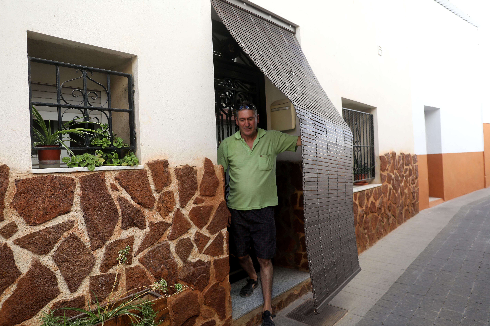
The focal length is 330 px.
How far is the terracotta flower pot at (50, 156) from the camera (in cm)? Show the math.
Edge pixels: (48, 144), (48, 168)
True size ≈ 13.7 cm
Size in pixels = 168 - 144 = 24 px
Distance = focal length * true size / size in pixels = 330 * 13.7 / 24 = 188.4 cm
